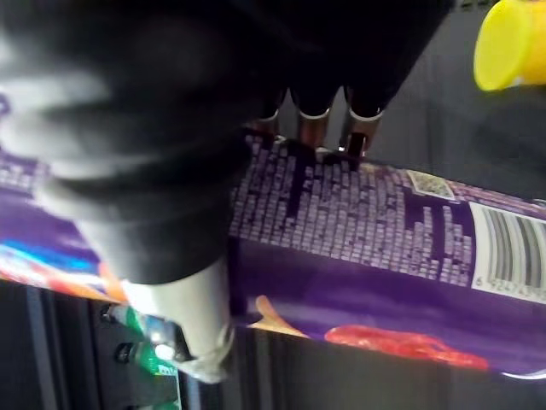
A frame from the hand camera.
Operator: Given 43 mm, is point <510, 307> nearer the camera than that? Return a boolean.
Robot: False
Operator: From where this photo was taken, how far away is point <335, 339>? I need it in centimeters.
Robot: 9.0 cm.
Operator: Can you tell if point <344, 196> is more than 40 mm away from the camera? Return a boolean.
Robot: True
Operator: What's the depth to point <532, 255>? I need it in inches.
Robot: It's about 3.4 in away.
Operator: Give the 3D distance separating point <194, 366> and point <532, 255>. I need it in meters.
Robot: ~0.118 m
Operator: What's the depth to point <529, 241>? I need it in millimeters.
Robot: That's 88 mm.
